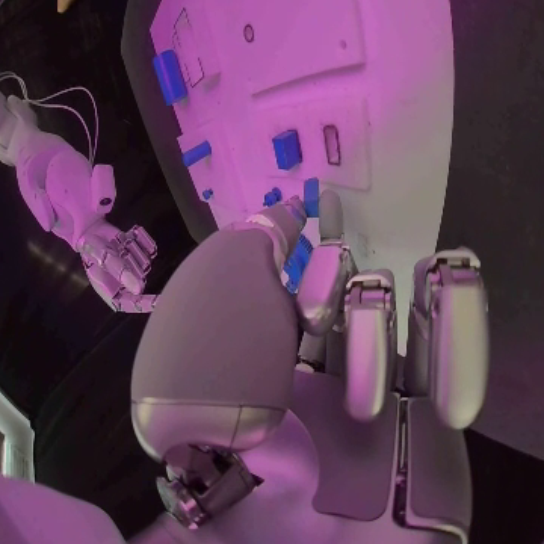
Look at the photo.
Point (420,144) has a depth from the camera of 92 millimetres.
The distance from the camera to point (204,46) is 152 millimetres.
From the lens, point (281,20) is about 97 millimetres away.
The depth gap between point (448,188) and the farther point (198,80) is 79 millimetres.
